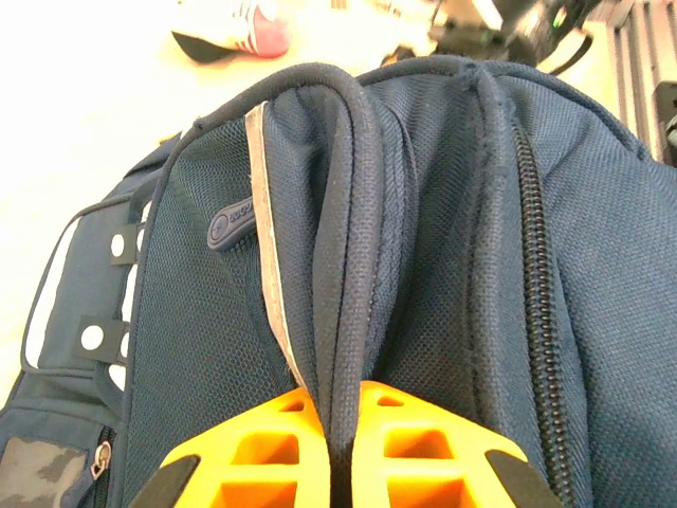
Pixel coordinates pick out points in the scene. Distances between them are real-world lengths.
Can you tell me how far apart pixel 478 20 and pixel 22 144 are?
616 millimetres

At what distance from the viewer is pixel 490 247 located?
0.287 ft

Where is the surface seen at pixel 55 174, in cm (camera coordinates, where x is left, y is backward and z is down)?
(36.4, -53.6, -10.4)

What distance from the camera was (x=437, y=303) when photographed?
93 millimetres

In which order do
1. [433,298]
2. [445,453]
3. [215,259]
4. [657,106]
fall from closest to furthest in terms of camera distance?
[445,453] < [433,298] < [215,259] < [657,106]

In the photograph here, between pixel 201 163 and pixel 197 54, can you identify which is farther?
pixel 197 54

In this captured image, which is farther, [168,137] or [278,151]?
[168,137]

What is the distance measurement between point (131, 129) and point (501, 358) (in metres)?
0.615

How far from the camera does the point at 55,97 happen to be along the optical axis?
2.093ft

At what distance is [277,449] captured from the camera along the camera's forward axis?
0.073m

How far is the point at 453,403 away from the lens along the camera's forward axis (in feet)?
0.275

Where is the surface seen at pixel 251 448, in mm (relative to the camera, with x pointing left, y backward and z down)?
(14, -71, 33)

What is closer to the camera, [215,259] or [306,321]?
[306,321]

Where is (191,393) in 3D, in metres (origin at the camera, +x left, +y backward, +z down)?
(0.043, -0.124, 0.042)

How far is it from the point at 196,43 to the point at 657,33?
25.66 inches

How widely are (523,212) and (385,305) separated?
0.128ft

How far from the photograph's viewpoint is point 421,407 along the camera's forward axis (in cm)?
7.6

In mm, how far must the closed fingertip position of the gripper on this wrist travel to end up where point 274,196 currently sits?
53

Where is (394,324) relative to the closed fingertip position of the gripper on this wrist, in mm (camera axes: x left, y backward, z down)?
(-12, -4, -18)

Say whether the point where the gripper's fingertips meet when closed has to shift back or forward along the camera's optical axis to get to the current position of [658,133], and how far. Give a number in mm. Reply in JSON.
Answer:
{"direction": "forward", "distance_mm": 360}

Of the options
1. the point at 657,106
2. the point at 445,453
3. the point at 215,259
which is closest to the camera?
the point at 445,453

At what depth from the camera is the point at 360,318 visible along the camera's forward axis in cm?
7.5

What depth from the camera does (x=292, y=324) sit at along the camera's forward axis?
0.089 m

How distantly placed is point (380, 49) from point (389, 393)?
0.639 m

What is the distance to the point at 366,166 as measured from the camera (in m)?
0.084

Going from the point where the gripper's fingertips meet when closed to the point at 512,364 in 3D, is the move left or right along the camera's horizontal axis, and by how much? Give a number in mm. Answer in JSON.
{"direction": "right", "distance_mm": 34}
